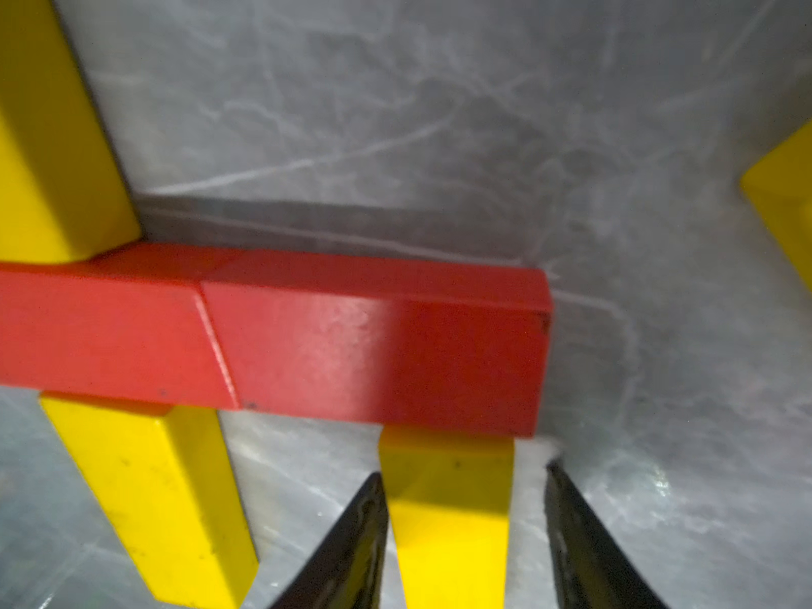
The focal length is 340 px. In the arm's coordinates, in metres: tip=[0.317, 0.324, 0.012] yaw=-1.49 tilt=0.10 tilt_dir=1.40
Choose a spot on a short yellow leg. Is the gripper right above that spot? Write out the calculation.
Short yellow leg: pixel (449, 506)
Where the gripper would land: (453, 494)
Gap right in the image ≈ 0.000 m
Gap up in the image ≈ 0.010 m, ignoring height (the point only appears below the landing spot because of the viewpoint)
Image right, in the arm's axes = (cos(yaw), sin(yaw)) = (cos(-1.49), sin(-1.49)) = (0.081, -0.997)
Image up, in the arm's axes = (-sin(yaw), cos(yaw)) = (0.997, 0.081)
Move = gap right · image right + gap up · image up = 0.000 · (0.081, -0.997) + 0.010 · (0.997, 0.081) = (0.010, 0.001) m
Target = tip + move = (0.317, 0.324) + (0.010, 0.001) = (0.327, 0.325) m
Distance to move = √(0.010² + 0.001²) = 0.010 m
Lined up (within 0.02 m)? 0.010 < 0.02, so yes
